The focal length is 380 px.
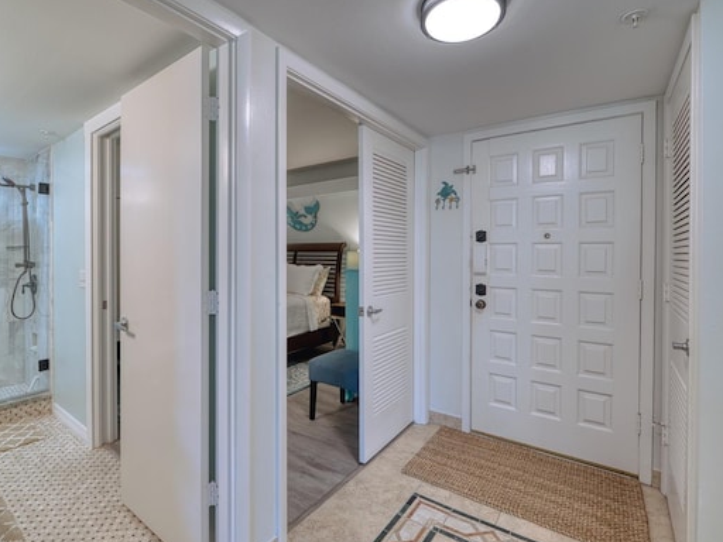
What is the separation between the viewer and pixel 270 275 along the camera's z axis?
5.07 feet

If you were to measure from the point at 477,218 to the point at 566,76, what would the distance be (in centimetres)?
100

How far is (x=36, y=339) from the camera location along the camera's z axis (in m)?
3.07

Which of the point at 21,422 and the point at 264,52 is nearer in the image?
the point at 264,52

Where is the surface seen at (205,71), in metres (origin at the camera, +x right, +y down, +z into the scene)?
(-0.60, -0.77, 1.38)

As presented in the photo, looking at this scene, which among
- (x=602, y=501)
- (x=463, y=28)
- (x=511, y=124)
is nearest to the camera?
(x=463, y=28)

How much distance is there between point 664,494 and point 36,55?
3.76 m

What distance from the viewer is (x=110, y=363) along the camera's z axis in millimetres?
2355

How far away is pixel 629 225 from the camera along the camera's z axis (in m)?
2.30

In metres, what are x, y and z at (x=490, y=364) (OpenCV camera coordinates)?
(0.88, 0.64, 2.69)

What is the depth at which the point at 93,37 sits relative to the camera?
1.43 m

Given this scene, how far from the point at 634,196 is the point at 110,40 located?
2764 millimetres

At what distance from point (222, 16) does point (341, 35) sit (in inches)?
18.2

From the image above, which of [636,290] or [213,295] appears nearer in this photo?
[213,295]

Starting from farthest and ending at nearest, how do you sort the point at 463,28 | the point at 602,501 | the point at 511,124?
1. the point at 511,124
2. the point at 602,501
3. the point at 463,28

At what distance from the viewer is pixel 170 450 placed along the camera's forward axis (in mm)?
1545

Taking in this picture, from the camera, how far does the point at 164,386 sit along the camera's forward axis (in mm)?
1556

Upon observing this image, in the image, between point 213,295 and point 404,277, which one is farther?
point 404,277

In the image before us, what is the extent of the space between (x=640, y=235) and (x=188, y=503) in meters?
2.65

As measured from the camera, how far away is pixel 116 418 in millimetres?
2446

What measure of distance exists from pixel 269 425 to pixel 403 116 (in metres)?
1.95

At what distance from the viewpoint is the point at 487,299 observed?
8.84 ft

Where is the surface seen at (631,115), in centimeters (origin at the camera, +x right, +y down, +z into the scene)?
(152, -89, 225)
